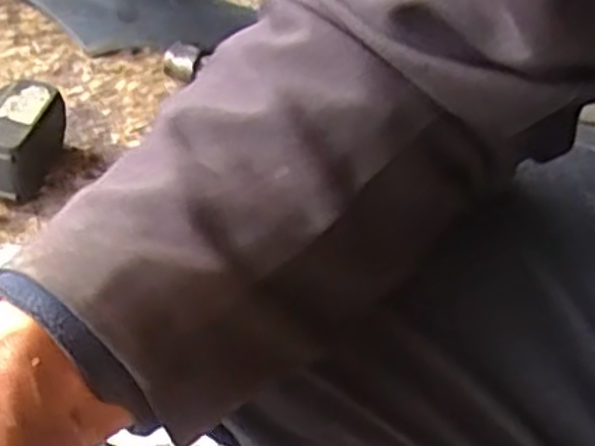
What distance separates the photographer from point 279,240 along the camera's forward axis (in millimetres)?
259

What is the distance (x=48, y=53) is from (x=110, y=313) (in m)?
0.828

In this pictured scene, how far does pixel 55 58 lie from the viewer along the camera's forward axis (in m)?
0.976

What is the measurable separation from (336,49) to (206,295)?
9.5cm

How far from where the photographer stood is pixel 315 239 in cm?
26.5

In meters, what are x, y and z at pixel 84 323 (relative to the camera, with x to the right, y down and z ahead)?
(-0.060, 0.028, 0.222)

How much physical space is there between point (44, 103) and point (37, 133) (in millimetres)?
31

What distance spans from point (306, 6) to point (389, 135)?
0.055 metres

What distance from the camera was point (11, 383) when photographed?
0.206 metres

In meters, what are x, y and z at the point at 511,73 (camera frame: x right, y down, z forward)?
(0.064, -0.044, 0.277)

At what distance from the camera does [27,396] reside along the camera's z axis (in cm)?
20.8

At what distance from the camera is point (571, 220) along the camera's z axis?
0.393 meters

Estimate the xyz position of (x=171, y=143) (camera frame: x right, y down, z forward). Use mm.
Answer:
(-40, -25, 261)

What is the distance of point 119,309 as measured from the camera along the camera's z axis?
0.743 feet

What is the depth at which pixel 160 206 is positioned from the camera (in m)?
0.246

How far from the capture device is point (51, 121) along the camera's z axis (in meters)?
0.815
